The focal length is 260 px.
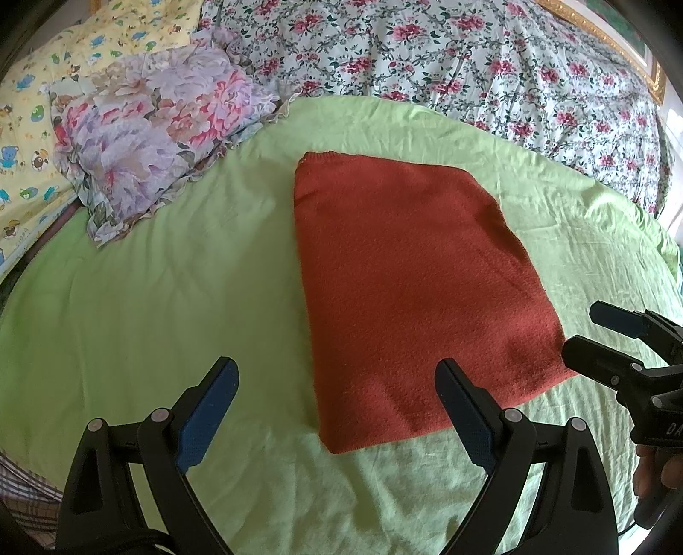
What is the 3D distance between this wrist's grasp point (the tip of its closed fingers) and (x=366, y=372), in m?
0.041

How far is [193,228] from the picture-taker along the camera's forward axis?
277mm

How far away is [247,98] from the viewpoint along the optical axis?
0.349 metres

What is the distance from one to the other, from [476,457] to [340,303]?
0.136 meters

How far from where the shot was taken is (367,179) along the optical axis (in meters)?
0.281

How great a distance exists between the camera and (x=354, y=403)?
153mm

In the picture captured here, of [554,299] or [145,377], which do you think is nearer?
[145,377]

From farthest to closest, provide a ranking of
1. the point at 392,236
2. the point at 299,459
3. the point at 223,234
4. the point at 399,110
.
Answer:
the point at 399,110 → the point at 223,234 → the point at 392,236 → the point at 299,459

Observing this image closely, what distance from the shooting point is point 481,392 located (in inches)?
3.20

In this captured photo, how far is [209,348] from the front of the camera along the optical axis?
0.664 feet

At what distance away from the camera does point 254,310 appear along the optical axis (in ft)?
0.735

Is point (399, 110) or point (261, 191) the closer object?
point (261, 191)

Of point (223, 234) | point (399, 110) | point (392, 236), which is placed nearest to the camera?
point (392, 236)

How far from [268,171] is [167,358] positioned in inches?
10.57

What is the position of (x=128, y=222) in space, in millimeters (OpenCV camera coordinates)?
(-295, -93, 281)

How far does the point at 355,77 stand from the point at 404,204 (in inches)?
13.13

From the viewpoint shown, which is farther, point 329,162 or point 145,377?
point 329,162

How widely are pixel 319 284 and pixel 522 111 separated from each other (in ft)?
1.673

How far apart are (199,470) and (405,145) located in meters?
0.473

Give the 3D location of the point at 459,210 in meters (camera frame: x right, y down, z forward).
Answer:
(0.134, -0.084, 0.257)

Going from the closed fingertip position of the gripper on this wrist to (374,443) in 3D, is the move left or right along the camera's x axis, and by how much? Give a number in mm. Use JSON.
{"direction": "right", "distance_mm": 24}

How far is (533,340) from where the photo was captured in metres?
0.177

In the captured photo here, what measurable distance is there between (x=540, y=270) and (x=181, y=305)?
16.38 inches

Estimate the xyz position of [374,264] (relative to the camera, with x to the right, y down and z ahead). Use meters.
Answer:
(0.030, -0.019, 0.210)

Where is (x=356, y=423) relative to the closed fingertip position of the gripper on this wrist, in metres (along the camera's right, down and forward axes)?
(0.012, 0.050, 0.018)

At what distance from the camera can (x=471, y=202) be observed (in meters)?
0.263

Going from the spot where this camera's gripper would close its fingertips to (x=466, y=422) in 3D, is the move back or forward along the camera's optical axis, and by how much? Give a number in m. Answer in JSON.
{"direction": "back", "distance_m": 0.052}
